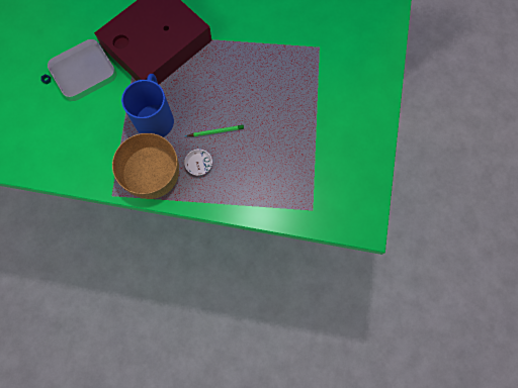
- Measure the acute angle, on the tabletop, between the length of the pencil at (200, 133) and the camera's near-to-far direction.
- Approx. 77 deg
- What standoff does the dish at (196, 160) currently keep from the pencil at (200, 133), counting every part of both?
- Approx. 0.036 meters
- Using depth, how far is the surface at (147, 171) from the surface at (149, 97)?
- Approx. 0.166 meters
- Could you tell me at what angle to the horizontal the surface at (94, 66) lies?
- Approx. 0 deg
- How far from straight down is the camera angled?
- Approx. 16 deg
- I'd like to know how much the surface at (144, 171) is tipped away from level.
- Approx. 0 deg
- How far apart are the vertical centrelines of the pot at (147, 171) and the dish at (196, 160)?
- Approx. 0.108 meters
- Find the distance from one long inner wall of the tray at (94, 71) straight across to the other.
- Approx. 0.113 meters
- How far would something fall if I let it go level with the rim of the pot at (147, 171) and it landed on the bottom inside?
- Approx. 0.061 meters
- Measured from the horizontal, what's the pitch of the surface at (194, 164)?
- Approx. 1 deg
